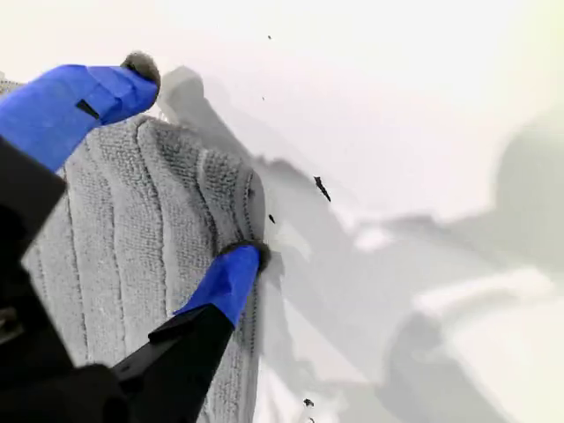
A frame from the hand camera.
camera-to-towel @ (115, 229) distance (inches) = 7
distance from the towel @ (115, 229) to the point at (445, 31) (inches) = 6
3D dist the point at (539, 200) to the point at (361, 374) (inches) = 3
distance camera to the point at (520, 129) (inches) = 3
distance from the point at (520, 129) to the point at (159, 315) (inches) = 6
